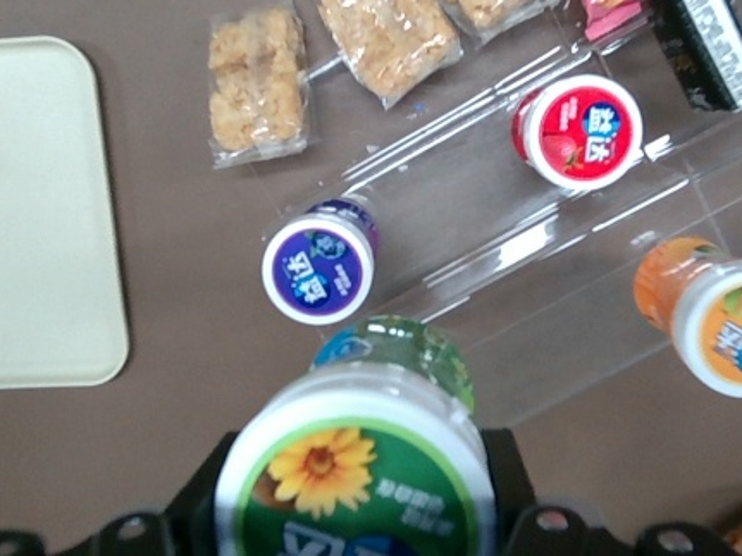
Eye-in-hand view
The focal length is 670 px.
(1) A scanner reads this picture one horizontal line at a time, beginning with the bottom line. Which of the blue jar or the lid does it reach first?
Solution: the lid
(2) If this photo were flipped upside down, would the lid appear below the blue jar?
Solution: no
